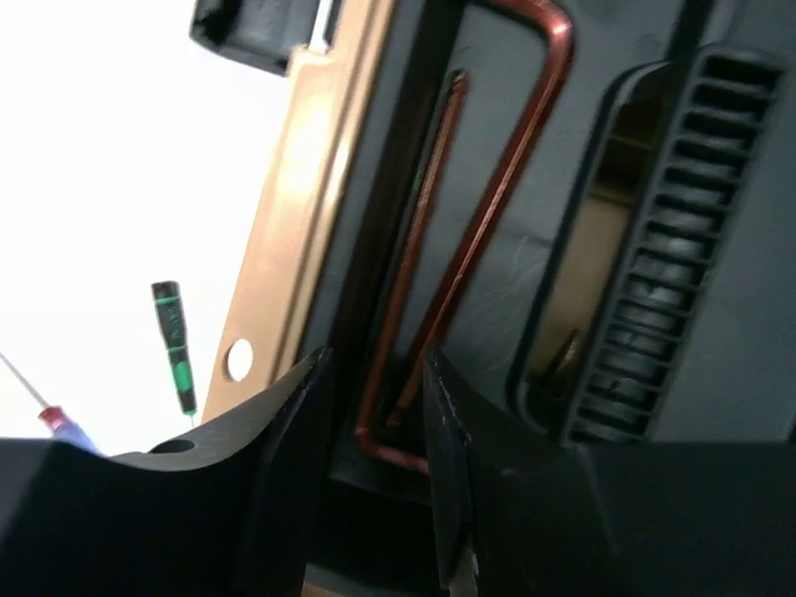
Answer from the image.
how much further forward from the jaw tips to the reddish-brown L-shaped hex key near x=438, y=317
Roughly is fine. Approximately 0.04 m.
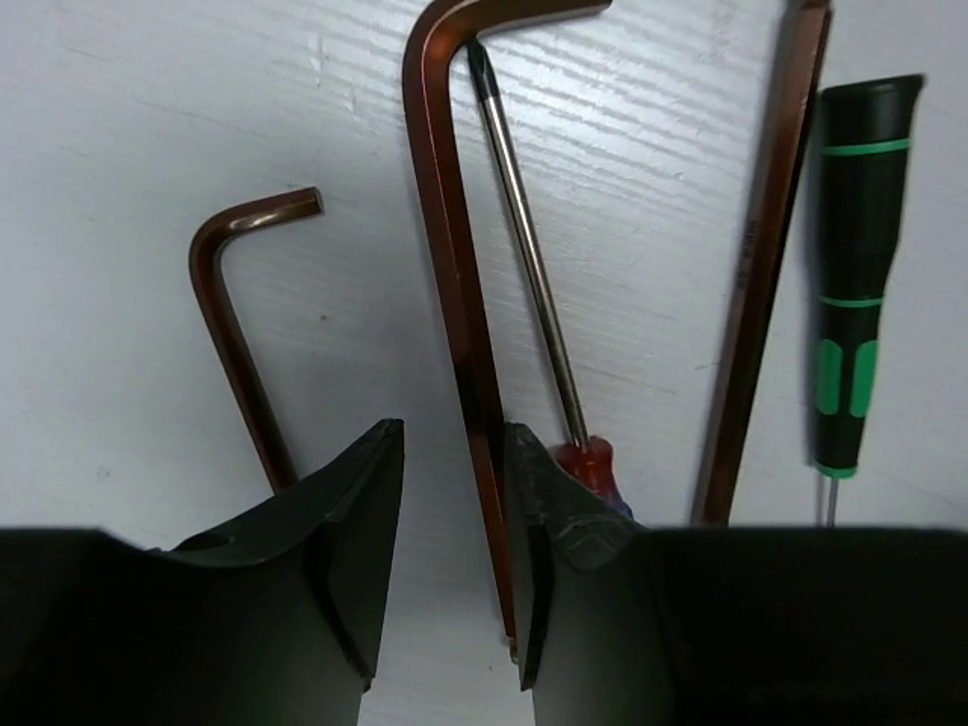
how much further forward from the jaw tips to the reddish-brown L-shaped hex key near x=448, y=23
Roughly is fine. Approximately 0.05 m.
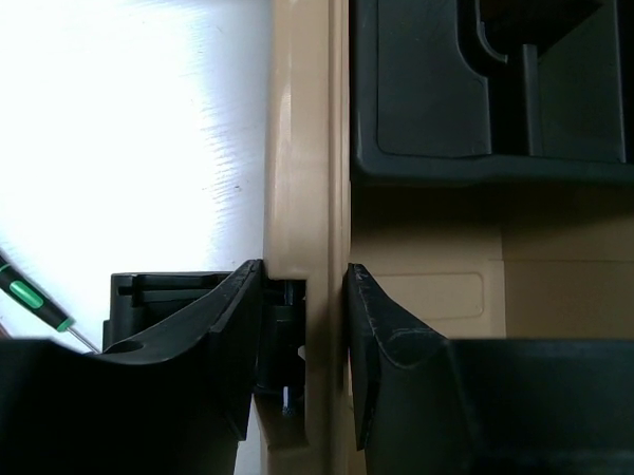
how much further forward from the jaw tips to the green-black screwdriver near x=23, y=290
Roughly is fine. Approximately 0.04 m.
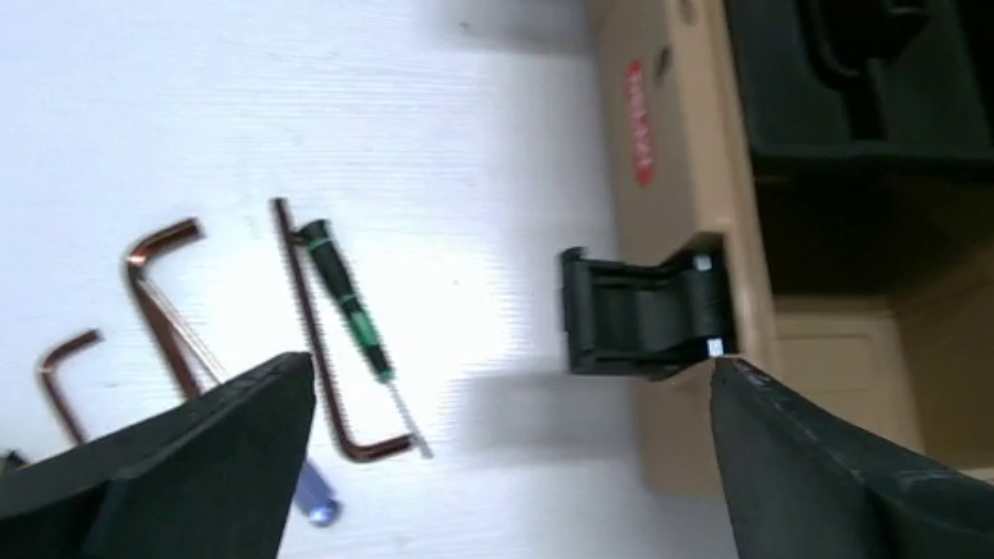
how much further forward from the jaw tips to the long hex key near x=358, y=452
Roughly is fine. Approximately 0.10 m.
